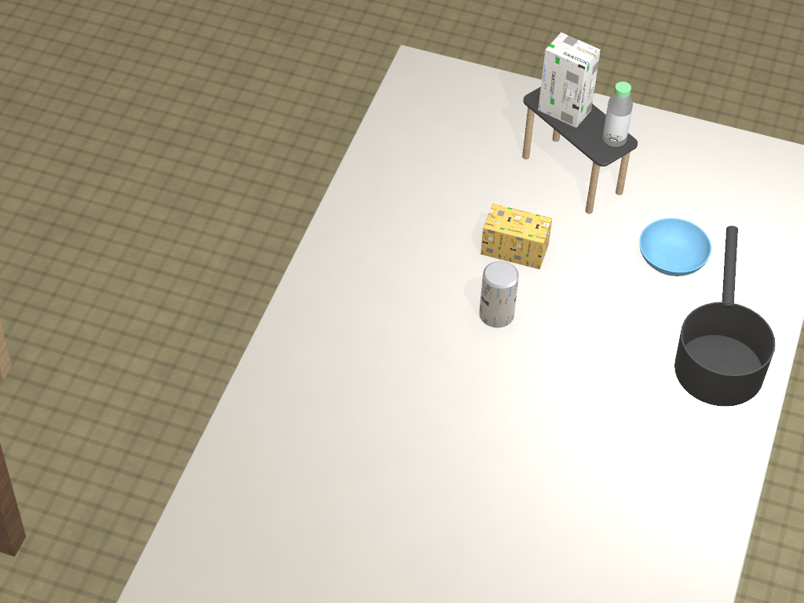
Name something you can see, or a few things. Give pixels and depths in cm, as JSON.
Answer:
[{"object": "bottle", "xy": [618, 115], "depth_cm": 322.4}, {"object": "can", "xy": [498, 294], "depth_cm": 311.2}]

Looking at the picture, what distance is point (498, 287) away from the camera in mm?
3100

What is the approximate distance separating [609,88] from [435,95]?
1099 mm

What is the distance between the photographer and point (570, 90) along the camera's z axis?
10.687 feet

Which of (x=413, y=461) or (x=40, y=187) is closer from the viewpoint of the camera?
(x=413, y=461)

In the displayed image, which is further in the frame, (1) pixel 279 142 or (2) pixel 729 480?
(1) pixel 279 142

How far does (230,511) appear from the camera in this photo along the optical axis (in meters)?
2.922

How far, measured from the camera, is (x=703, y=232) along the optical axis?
3301 mm

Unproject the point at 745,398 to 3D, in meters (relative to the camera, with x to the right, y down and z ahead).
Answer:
(0.622, 0.176, 3.085)

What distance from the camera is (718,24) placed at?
4737mm

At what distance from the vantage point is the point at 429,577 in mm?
2849

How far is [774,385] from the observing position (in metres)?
3.121

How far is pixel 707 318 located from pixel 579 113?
47.5 centimetres

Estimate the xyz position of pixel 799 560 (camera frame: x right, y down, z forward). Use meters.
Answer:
(0.851, 0.554, 3.646)

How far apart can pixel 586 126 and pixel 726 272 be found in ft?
1.351

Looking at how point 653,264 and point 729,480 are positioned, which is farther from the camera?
point 653,264

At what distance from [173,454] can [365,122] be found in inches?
34.20

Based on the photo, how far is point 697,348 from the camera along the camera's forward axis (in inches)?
124.72
